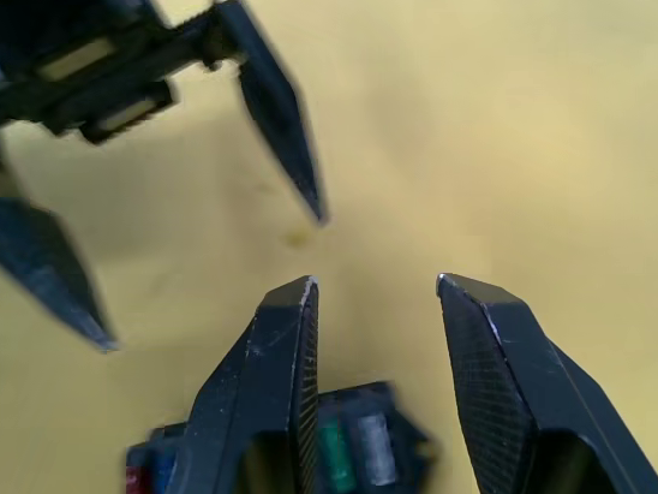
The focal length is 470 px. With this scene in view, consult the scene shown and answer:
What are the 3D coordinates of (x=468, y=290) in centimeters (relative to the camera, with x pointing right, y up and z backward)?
(2.5, -0.8, -8.5)

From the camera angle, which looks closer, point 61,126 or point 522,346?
point 522,346

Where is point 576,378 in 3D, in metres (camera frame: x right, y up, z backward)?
(0.034, -0.018, -0.063)

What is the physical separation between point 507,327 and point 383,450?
0.279 feet

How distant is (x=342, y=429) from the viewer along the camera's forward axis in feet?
0.466

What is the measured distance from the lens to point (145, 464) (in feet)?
0.485

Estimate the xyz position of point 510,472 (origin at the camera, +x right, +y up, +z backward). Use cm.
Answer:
(2.5, -3.1, -6.4)

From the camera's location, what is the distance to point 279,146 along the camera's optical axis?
0.158 m

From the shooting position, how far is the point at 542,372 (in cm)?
6.4

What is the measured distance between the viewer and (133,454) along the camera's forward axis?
0.493ft

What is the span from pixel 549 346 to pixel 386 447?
0.086 m

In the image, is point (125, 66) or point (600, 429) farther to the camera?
point (125, 66)

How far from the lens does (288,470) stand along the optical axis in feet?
0.206

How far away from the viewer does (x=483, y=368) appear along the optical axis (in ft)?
0.243

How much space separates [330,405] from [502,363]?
0.302 feet

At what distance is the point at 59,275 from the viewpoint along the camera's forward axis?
13.6cm

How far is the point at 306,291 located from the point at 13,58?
0.336 feet

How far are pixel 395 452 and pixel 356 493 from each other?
1.6 cm

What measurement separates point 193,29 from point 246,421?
0.137 m

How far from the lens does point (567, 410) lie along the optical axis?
0.198ft
